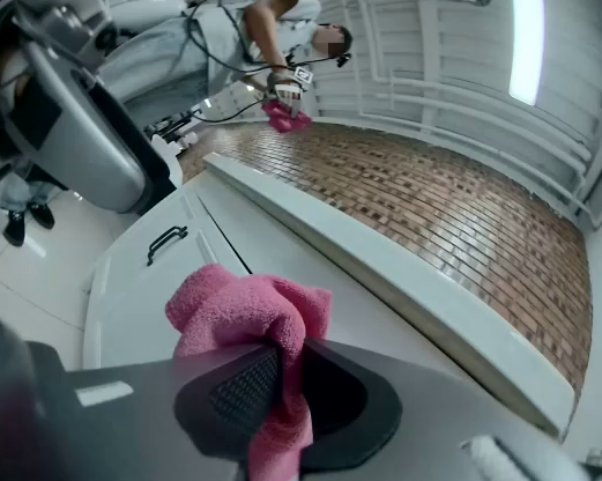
What's the camera-distance offset of point 240,214 beyond point 289,331? Use a full sentence.
With point 289,331 set to zero depth, point 240,214 sits at 9.7 in.
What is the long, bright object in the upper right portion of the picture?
It is a lit ceiling light.
At what distance from the camera does the pink cloth at 257,323 appear? Use a full sentence.
The pink cloth at 257,323 lies at roughly 3.5 in from the camera.
Tell me by how much point 379,318 is farther from the camera than point 175,322. Use a full sentence.
Relative to the camera, point 379,318 is deeper than point 175,322 by 2.9 in.
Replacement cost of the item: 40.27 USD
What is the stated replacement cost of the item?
The stated replacement cost is 40.27 USD.
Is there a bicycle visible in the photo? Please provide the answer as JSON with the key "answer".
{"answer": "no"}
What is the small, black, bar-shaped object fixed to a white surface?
It is a handle.
